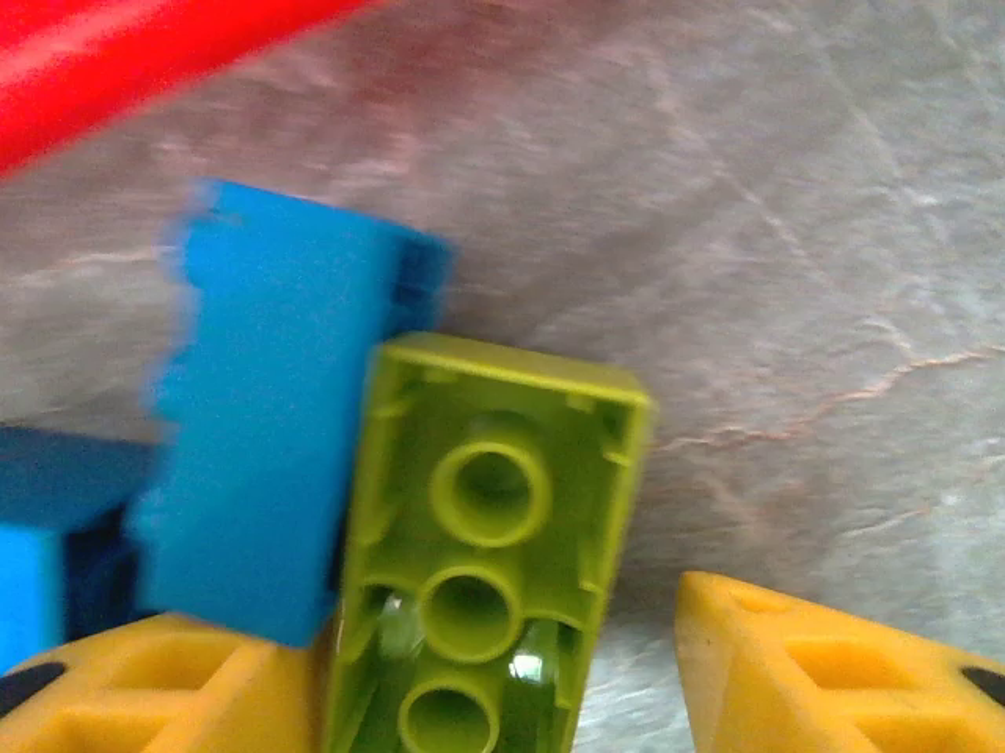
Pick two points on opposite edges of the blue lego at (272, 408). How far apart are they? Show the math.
True span ≈ 4.6 cm
Edges: (214, 622), (327, 207)
Span in the image = √((327 − 214)² + (622 − 207)²) = 430 px
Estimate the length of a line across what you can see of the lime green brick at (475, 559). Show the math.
True span ≈ 3.0 cm
Edges: (349, 537), (610, 584)
Span in the image = √((610 − 349)² + (584 − 537)²) = 265 px
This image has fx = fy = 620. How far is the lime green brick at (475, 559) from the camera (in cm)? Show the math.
Distance = focal length × true span ÷ span in the image = 620 × 3.0 ÷ 265 = 7.0 cm
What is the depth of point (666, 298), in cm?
8.8
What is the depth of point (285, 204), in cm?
5.9
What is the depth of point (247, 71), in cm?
8.8
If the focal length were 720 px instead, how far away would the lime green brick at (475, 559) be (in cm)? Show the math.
Distance = focal length × true span ÷ span in the image = 720 × 3.0 ÷ 265 = 8.2 cm
